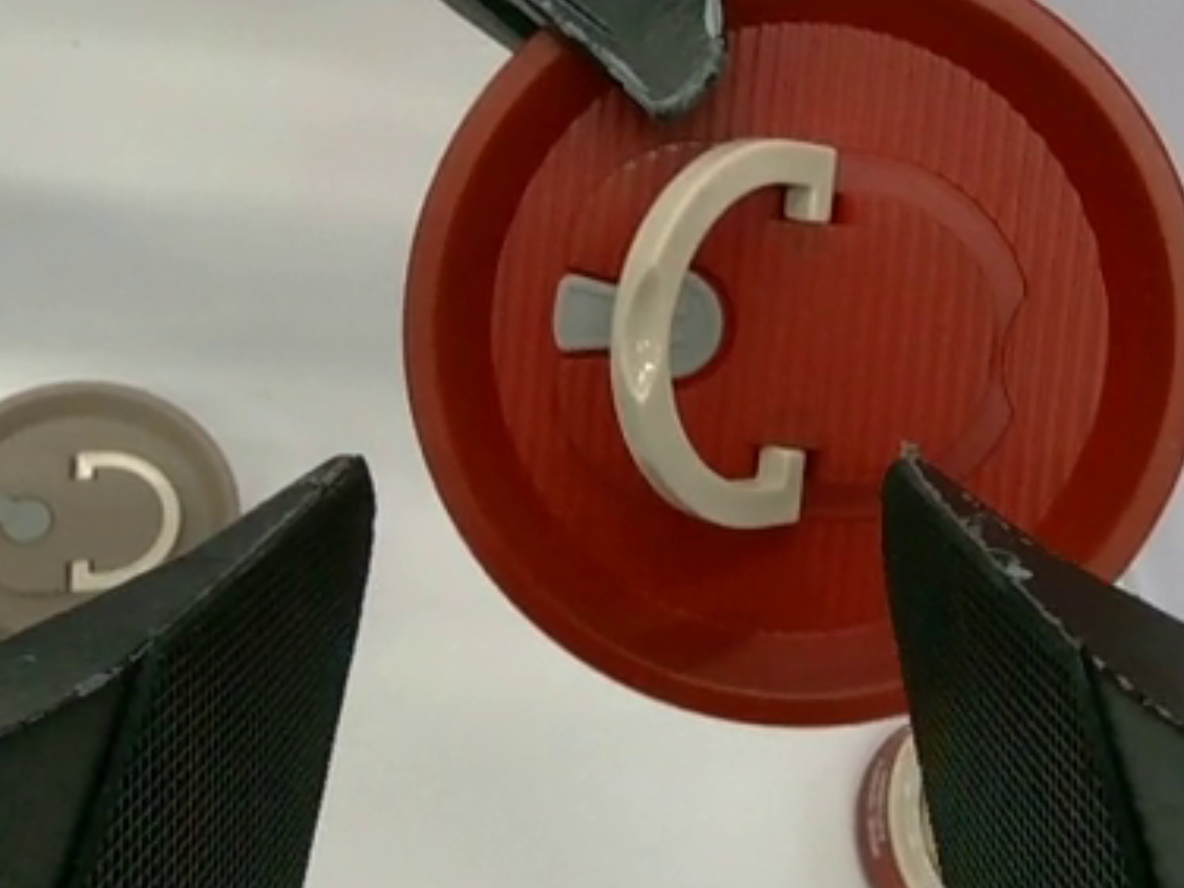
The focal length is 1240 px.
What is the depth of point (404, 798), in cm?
51.5
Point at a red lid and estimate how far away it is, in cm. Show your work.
Position in the image: (996, 300)
Edges: (463, 536), (1139, 108)
Span in pixels = sqrt((1139 - 463)^2 + (536 - 108)^2) = 800 px
True span ≈ 11.4 cm
Depth = focal length * true span / span in pixels = 1240 * 11.4 / 800 = 17.7 cm
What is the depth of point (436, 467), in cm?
18.0
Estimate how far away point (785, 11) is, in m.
0.18
